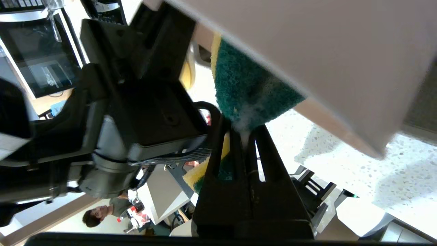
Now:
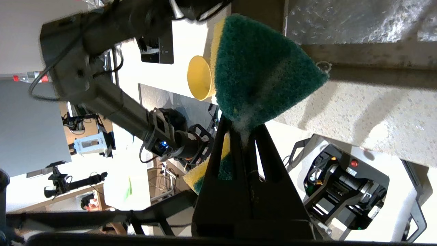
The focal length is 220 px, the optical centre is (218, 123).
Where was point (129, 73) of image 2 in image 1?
hidden
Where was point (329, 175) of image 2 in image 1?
hidden
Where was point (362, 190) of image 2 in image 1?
hidden
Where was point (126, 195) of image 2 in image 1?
hidden
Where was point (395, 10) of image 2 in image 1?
out of view
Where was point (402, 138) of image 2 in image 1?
out of view
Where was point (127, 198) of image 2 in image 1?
hidden
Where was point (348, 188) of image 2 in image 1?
hidden
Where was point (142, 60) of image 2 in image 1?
hidden
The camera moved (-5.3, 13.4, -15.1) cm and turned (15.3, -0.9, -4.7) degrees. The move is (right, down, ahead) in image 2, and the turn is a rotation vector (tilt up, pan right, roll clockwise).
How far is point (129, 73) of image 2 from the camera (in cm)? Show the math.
Same point in image 1: hidden, so can't triangulate
Estimated depth ≈ 117.6 cm
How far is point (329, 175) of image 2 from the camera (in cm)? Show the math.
Same point in image 1: hidden, so can't triangulate
Estimated depth ≈ 106.2 cm
